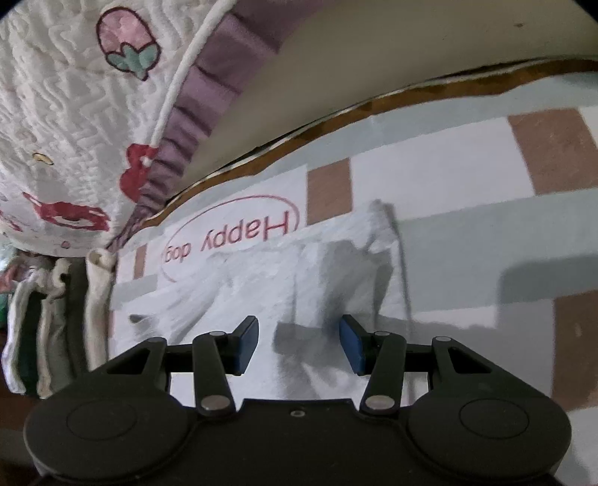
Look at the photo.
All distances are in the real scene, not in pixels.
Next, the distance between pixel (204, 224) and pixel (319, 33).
26.8cm
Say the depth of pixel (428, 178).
17.8cm
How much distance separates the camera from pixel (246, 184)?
30.6cm
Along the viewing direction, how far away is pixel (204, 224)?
34.5cm
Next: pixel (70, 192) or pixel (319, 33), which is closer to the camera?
pixel (319, 33)
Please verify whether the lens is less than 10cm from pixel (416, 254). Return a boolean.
false
